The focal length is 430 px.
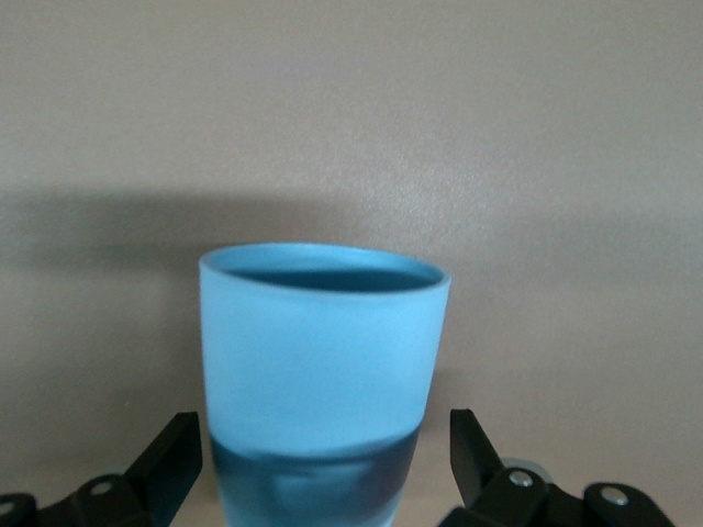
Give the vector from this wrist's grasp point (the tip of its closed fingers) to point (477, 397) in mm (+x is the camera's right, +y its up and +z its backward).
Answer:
(65, 2, -21)

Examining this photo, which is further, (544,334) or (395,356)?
(544,334)

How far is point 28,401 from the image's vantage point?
16.4cm

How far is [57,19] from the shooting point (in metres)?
0.15

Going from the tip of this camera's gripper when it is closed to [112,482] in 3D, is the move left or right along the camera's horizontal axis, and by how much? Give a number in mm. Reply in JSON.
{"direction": "left", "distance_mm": 50}

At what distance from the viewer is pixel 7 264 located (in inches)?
6.22

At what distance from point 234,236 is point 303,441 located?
85mm

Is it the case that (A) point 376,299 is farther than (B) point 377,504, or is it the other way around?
(B) point 377,504

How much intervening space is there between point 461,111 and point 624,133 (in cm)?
7.3

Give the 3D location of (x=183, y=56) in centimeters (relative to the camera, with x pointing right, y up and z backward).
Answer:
(-6.4, 7.8, -15.8)

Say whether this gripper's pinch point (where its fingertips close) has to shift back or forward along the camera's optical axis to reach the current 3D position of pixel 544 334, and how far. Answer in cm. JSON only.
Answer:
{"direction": "forward", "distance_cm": 2.2}

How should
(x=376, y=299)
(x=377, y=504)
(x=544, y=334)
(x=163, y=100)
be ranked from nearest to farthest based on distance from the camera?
(x=376, y=299)
(x=377, y=504)
(x=163, y=100)
(x=544, y=334)

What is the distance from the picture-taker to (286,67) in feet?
0.53

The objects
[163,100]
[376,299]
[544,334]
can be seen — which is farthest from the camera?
[544,334]

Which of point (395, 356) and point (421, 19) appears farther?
point (421, 19)

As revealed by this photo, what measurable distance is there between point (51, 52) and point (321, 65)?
98 mm

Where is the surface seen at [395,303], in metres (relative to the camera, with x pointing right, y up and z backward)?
(0.011, -0.010, -0.114)

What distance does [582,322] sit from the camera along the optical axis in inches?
7.39

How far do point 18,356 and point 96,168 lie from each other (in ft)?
0.26

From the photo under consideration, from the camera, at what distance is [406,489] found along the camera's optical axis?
7.33 inches

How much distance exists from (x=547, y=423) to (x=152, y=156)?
201 millimetres

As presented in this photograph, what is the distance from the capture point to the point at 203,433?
0.17 m

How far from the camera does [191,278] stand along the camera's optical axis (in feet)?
0.55

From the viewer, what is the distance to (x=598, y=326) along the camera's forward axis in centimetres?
18.9

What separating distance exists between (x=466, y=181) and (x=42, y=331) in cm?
17.7

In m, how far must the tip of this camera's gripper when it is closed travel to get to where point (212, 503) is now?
0.07

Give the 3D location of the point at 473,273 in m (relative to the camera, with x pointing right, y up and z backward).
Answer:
(0.050, -0.004, -0.179)
